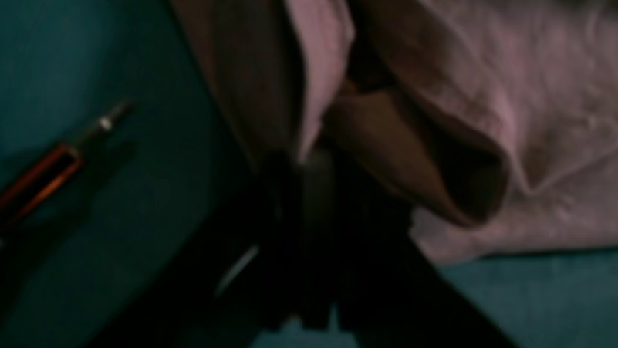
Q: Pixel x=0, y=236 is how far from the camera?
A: 0.095m
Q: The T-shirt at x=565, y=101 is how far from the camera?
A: 0.139m
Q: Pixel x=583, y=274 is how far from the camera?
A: 0.156m
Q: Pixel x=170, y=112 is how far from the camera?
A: 0.107m
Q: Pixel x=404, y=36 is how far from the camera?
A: 0.115m
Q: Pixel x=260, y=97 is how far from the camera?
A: 0.107m
